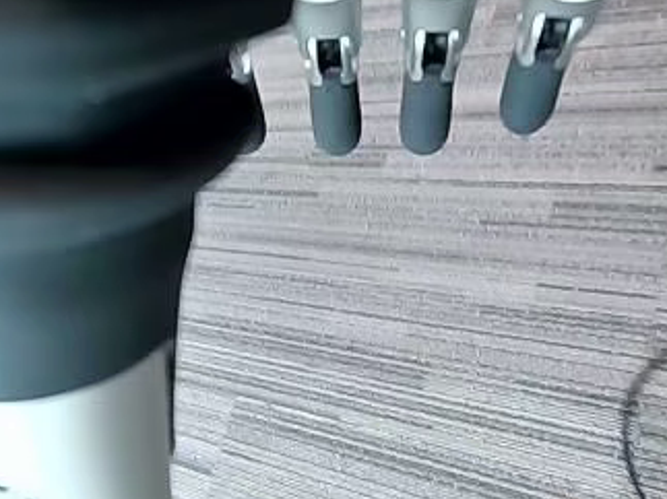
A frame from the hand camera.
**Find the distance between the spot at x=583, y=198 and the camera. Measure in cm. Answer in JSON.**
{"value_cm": 70.4}

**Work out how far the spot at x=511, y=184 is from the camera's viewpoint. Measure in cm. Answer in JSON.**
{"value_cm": 74.8}

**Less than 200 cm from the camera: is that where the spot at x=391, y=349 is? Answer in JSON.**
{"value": true}

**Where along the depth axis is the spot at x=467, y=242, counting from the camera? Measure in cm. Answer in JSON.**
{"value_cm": 74.7}

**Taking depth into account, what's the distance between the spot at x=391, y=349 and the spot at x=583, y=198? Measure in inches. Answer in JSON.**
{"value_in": 10.3}

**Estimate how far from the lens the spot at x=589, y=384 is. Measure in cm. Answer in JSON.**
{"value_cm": 64.0}

